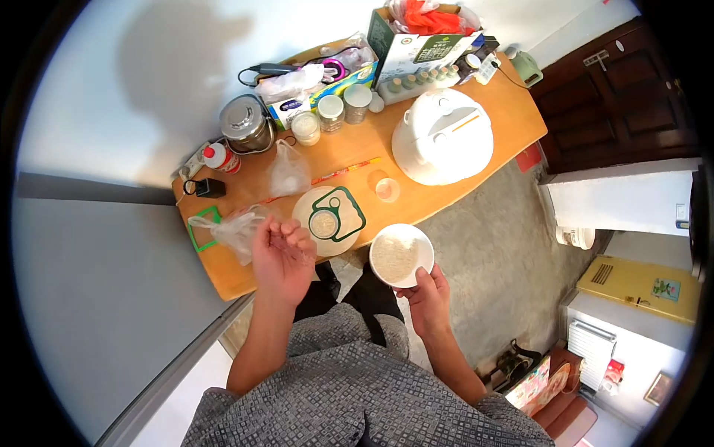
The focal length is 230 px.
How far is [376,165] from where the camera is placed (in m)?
0.748

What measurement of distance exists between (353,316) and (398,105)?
698 millimetres

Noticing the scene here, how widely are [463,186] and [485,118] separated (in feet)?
1.058

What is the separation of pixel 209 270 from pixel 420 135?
811 mm

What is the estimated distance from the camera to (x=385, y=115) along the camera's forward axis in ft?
2.395

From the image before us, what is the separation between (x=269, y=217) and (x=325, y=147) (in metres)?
0.294

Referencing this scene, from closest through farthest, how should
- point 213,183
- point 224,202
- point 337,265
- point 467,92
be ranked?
point 213,183, point 224,202, point 467,92, point 337,265

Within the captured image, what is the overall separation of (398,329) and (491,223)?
135.7 centimetres

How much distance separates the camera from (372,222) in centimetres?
76.6

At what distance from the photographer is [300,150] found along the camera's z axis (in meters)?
0.711

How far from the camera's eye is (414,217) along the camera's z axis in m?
0.792

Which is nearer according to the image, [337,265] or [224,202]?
[224,202]

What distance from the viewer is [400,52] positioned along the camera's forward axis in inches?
19.88

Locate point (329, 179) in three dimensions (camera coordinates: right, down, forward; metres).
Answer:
(-0.102, -0.146, 0.728)

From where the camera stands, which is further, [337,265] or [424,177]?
[337,265]

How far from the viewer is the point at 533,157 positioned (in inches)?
62.94

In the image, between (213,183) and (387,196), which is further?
(387,196)

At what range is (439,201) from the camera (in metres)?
0.802

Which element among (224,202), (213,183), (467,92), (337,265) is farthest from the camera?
(337,265)

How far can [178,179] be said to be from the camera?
64.8 centimetres

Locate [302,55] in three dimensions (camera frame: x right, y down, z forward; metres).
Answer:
(-0.165, -0.474, 0.500)

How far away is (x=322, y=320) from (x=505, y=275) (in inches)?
64.47

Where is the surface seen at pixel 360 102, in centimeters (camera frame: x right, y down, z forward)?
(-0.1, -35.3, 59.7)
